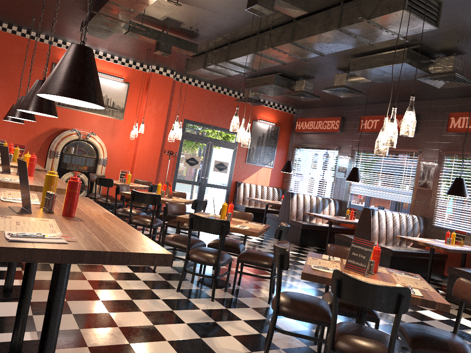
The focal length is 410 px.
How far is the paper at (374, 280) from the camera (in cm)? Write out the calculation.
Opposite edges: (346, 273), (393, 286)
Physical size ≈ 34.7 cm
Size in pixels = √((393 - 346)² + (286 - 273)²) = 49 px
Distance = focal length · physical size / size in pixels = 410 · 34.7 / 49 = 290.3 cm
